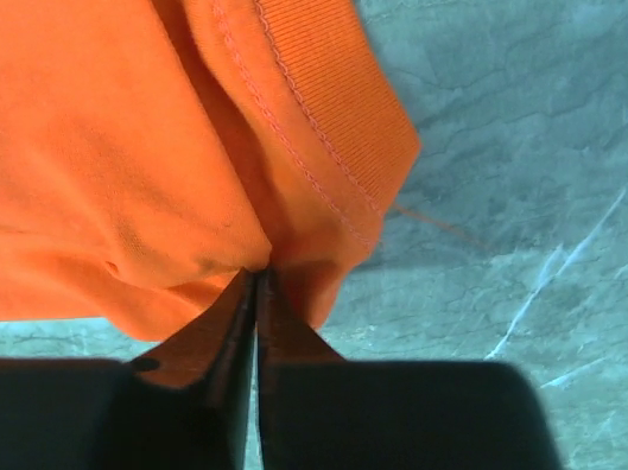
To reach the orange cloth @ (128, 121), the hand has to go left.
The fingertips would draw level with the orange cloth @ (128, 121) after a forward move of 1.4cm.
